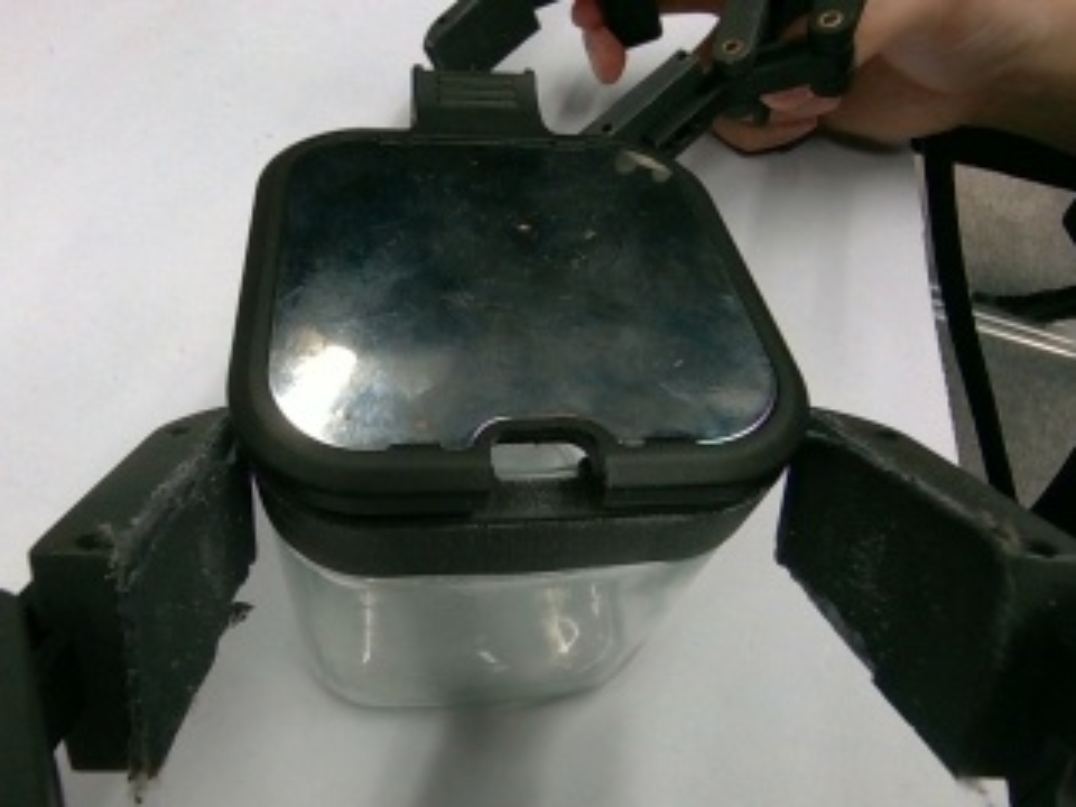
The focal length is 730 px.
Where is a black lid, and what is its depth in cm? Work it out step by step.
Position in the image: (499, 294)
Endpoints: (243, 292), (754, 292)
Size in pixels = 754 - 243 = 511 px
True size: about 6.1 cm
Depth = focal length * true size / size in pixels = 730 * 6.1 / 511 = 8.7 cm
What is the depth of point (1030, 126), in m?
0.261
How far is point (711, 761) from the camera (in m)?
0.147
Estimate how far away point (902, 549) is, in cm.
7.7
